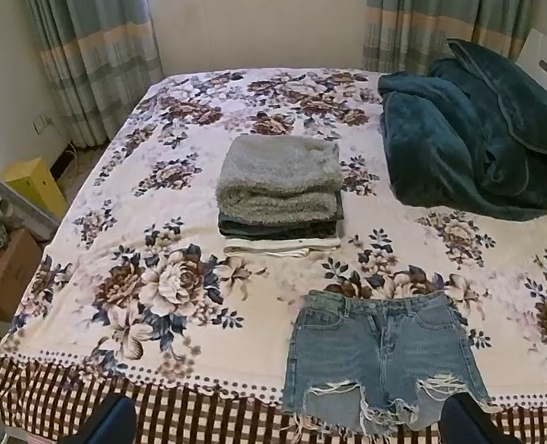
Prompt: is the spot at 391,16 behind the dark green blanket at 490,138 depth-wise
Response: yes

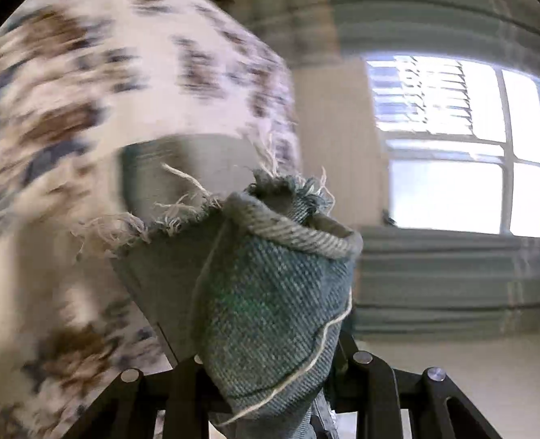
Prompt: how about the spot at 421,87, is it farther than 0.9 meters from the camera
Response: yes

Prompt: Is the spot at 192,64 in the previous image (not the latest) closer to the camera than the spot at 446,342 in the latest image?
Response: no

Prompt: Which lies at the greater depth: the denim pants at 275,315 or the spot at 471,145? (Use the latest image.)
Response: spot at 471,145

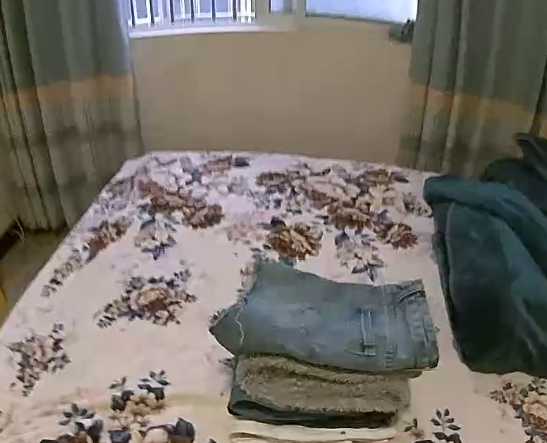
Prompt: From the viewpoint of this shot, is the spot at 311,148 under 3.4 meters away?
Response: yes

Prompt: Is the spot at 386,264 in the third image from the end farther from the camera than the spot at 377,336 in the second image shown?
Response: no

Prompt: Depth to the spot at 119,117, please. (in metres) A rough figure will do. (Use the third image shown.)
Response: 2.0

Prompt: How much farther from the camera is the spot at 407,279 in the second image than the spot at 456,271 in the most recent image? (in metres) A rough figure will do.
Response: 0.6

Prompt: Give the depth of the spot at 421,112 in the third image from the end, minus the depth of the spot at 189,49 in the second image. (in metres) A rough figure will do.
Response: 0.6

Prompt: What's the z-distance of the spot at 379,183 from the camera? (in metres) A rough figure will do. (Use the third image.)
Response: 1.7

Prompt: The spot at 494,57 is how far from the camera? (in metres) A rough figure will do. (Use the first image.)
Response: 1.3

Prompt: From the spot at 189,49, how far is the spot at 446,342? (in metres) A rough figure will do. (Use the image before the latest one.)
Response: 2.6

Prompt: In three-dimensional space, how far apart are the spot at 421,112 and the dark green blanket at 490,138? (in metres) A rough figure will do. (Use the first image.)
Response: 0.3

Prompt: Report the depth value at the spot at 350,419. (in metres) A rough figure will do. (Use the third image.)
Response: 0.8

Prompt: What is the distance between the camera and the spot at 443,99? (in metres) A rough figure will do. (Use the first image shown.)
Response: 1.3

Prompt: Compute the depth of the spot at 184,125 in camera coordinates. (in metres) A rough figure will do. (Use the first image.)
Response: 1.6

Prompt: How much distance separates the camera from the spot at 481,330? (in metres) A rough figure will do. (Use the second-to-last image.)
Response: 1.4

